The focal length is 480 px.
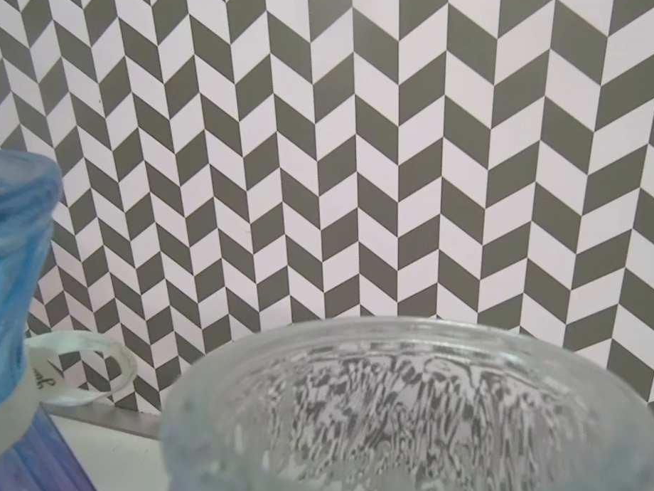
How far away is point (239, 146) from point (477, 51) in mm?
154

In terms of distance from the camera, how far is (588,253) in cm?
26.4

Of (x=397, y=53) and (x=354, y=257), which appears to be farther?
(x=354, y=257)

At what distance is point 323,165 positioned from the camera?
300mm

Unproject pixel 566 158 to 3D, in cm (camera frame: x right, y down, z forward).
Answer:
(13.0, -4.4, 25.4)

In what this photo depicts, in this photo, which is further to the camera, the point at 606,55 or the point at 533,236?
the point at 533,236

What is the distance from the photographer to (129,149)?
339mm

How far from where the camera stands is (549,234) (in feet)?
0.88

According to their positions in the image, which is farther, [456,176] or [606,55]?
[456,176]

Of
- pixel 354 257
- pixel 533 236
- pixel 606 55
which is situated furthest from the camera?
pixel 354 257

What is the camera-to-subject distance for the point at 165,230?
35.0 cm

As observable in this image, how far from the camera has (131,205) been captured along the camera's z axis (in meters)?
0.35

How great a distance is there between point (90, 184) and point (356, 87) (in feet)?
0.69

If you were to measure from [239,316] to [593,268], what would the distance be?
23.3cm

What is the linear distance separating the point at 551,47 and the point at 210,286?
0.26 meters

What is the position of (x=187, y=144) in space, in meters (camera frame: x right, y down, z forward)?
(-0.092, -0.063, 0.324)

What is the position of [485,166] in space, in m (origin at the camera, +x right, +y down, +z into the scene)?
(0.091, -0.041, 0.269)

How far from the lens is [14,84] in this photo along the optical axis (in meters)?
0.35

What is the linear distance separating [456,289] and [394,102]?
0.11 meters

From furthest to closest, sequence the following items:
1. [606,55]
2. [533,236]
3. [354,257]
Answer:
[354,257] > [533,236] > [606,55]

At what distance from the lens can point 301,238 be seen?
0.32 m

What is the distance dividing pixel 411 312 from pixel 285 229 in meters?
0.10

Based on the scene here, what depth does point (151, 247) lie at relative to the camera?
35.7cm
